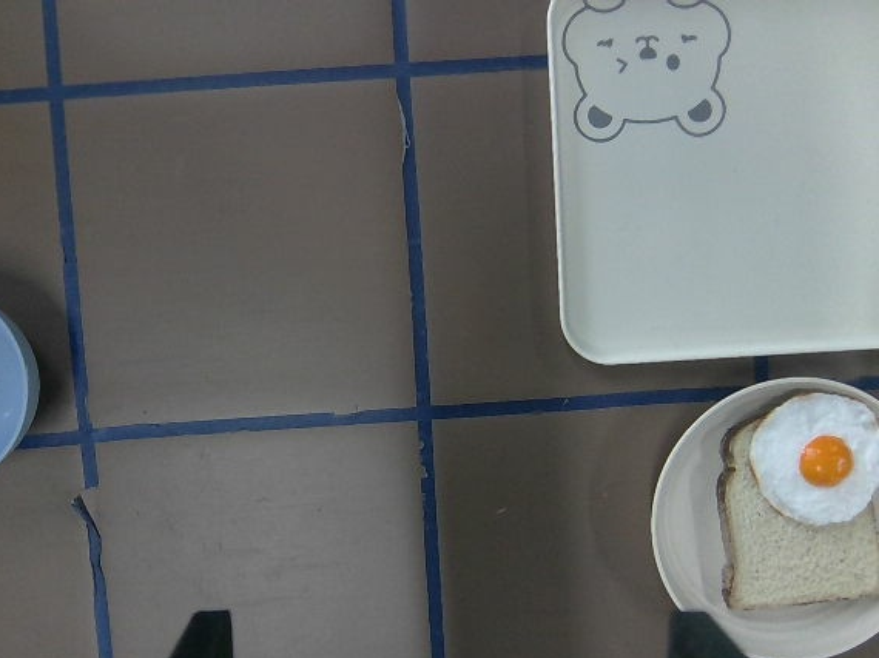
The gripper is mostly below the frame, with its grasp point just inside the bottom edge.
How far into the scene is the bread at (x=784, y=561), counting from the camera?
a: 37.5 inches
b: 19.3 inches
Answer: b
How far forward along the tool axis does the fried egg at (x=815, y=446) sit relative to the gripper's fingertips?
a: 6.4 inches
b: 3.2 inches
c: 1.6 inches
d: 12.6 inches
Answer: d
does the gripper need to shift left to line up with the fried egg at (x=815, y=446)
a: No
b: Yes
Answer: a
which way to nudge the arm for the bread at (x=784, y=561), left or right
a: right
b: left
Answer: a
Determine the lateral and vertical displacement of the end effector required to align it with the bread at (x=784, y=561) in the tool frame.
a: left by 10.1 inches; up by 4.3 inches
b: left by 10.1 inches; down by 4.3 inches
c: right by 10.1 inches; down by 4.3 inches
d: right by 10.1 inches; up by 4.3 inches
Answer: c
